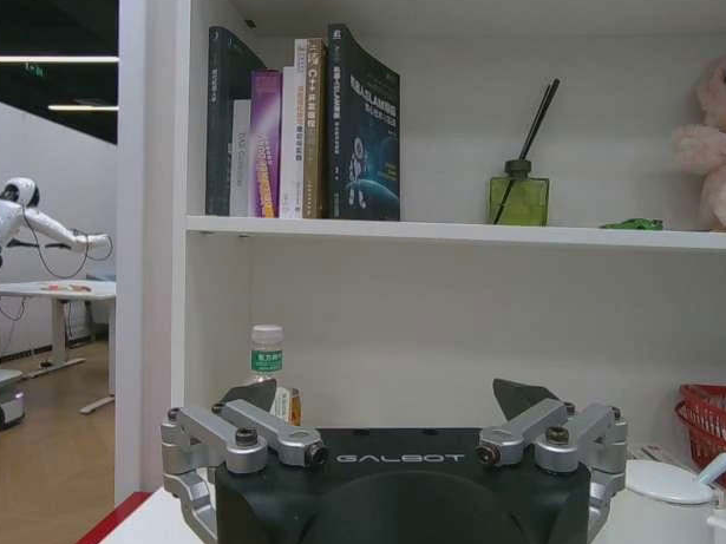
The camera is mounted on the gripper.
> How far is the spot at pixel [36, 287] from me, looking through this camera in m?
3.13m
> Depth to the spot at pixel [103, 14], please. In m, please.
5.21m
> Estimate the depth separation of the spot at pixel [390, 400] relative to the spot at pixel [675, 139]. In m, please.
0.14m
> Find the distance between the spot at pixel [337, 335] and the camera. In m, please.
0.81m
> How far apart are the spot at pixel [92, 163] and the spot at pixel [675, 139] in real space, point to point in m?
5.61m
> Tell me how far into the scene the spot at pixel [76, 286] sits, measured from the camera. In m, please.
3.39m
